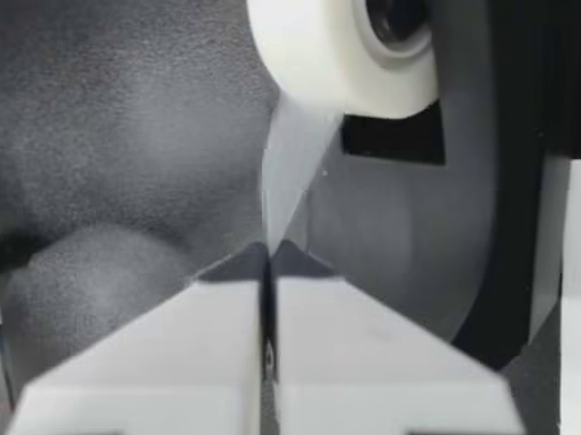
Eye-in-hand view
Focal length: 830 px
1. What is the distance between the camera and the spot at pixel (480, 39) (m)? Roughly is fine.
0.16 m.
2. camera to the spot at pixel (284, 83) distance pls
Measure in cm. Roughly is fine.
18 cm.
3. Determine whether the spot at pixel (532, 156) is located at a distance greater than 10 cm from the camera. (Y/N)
Y.
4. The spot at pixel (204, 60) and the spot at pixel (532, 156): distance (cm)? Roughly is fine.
13 cm.
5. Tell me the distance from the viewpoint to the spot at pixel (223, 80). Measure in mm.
268 mm.
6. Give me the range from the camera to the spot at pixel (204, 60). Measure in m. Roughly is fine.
0.27 m.
